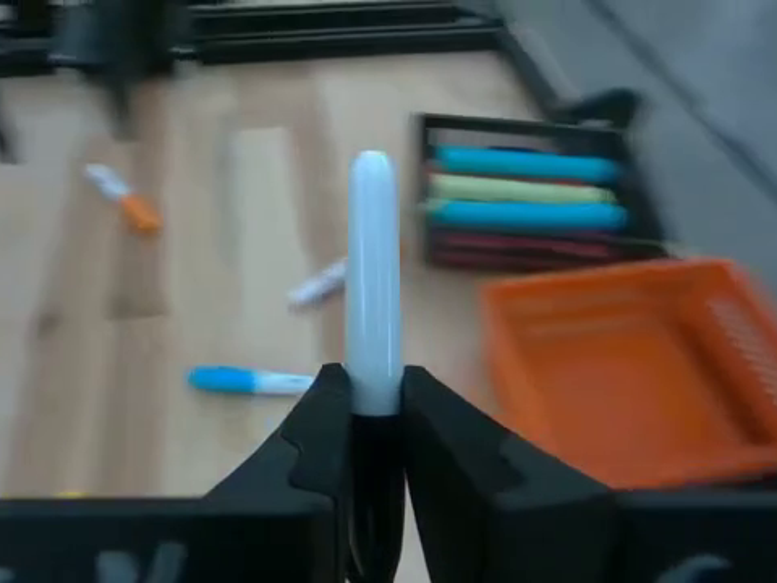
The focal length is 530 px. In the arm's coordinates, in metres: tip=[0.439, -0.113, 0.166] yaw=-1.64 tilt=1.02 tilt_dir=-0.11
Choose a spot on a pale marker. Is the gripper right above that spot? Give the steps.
Pale marker: pixel (369, 277)
Spot straight below the gripper: (374, 383)
Error right in the picture ≈ -0.003 m
Error up in the picture ≈ 0.013 m
Picture right, in the arm's axes = (cos(yaw), sin(yaw)) = (cos(-1.64), sin(-1.64)) = (-0.069, -0.998)
Picture up, in the arm's axes = (-sin(yaw), cos(yaw)) = (0.998, -0.069)
Move = error right * picture right + error up * picture up = -0.003 * (-0.069, -0.998) + 0.013 * (0.998, -0.069) = (0.013, 0.002) m
New position = tip + move = (0.439, -0.113) + (0.013, 0.002) = (0.452, -0.111) m
Length of the move = sqrt(0.013^2 + 0.002^2) = 0.013 m
Lined up (within 0.02 m)? 0.013 < 0.02, so yes
